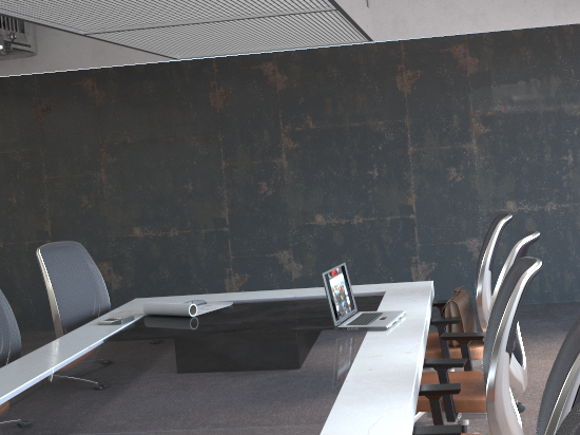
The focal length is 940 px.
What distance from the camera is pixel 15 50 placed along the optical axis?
331 inches

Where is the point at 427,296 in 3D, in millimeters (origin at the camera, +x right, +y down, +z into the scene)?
(766, 436, 5192)

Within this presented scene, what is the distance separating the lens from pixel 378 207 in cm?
878

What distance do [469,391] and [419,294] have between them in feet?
3.44

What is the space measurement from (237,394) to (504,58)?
228 inches

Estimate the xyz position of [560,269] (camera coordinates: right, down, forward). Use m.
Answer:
(2.49, 0.48, 8.53)

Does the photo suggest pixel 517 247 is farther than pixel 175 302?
No

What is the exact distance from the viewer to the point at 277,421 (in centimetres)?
311

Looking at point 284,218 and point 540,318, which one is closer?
point 540,318

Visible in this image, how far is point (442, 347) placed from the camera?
5073mm

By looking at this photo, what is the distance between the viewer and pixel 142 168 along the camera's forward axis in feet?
30.0

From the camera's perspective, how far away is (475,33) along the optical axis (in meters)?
8.47

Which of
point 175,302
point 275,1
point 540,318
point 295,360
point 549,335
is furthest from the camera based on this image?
point 540,318

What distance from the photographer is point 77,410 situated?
11.5 ft

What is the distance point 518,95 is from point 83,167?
13.9 feet

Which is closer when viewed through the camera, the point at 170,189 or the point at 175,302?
the point at 175,302

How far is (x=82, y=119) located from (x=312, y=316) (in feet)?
16.5

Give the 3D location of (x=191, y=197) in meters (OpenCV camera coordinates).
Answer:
(-0.95, -0.19, 9.10)

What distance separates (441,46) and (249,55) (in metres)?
1.82

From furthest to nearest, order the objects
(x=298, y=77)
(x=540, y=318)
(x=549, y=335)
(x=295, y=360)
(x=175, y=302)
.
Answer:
1. (x=298, y=77)
2. (x=540, y=318)
3. (x=549, y=335)
4. (x=175, y=302)
5. (x=295, y=360)

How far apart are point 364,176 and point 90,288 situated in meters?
3.57

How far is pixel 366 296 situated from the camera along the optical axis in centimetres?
540

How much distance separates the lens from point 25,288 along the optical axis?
9489mm
